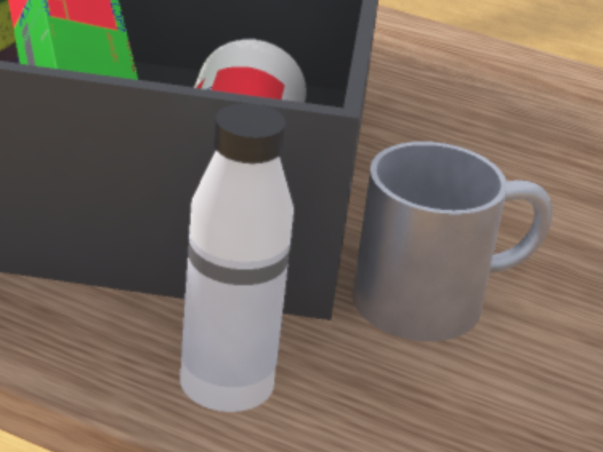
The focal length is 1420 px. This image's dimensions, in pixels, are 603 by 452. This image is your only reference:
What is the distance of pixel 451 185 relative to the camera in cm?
75.1

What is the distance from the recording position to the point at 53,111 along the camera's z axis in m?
0.686

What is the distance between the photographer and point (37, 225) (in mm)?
723

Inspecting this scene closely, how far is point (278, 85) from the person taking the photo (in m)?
0.812

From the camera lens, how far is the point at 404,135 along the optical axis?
0.908 m

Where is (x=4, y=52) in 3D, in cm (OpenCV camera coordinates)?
(-17.7, -10.4, 84.1)

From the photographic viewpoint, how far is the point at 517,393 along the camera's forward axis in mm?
701

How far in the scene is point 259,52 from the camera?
32.80 inches

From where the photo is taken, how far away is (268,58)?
0.830m

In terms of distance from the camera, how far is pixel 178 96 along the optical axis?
674 mm

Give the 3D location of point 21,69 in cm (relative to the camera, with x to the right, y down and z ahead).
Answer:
(-13.4, -7.5, 67.8)
